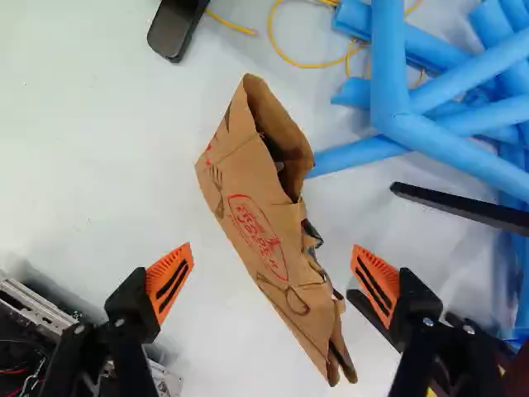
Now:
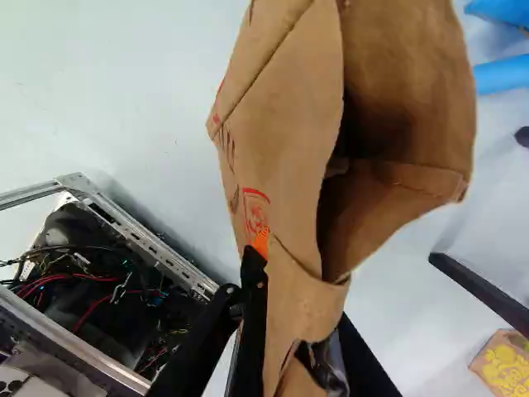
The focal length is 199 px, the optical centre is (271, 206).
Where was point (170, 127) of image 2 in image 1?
[82, 208]
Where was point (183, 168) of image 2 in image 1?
[98, 244]
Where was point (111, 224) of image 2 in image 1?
[20, 311]
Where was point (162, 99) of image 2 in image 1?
[71, 183]
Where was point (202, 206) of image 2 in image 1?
[121, 278]
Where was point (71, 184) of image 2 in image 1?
out of view
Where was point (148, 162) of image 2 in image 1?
[60, 241]
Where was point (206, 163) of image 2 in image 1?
[122, 237]
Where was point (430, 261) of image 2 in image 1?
[348, 299]
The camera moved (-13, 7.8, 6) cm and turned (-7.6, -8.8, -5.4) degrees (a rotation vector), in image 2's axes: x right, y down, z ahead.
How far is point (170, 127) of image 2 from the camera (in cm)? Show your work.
Match in image 1: (82, 208)
Lens distortion: small
Corrected for the turn = (82, 208) rotated by (7.6, 8.8, 5.4) degrees = (133, 168)
Parallax in y = 168 - 127 = 41 px
Pixels from centre = 168 - 206 = -38 px
Depth = (focal length · move down - pixels from centre · move ahead) / parallax = (199 · 7.8 - (-38) · 6) / 41 = (1552.2 - (-228)) / 41 = 1780.2 / 41 = 43.4 cm
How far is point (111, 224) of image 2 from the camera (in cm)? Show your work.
Match in image 1: (20, 311)
Lens distortion: too large to triangulate
Estimated depth ≈ 44.3 cm
